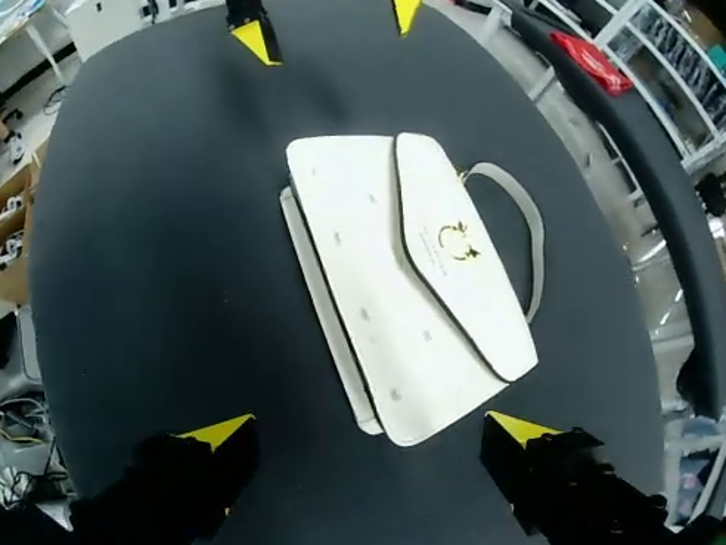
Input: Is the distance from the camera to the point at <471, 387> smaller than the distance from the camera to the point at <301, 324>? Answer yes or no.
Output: yes
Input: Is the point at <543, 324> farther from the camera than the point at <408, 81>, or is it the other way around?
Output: point at <408, 81>
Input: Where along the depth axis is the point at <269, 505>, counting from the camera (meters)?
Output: 0.163
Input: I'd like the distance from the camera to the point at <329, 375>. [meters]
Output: 0.206
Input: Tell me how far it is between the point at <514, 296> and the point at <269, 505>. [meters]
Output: 0.227
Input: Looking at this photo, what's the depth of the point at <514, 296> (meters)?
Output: 0.201
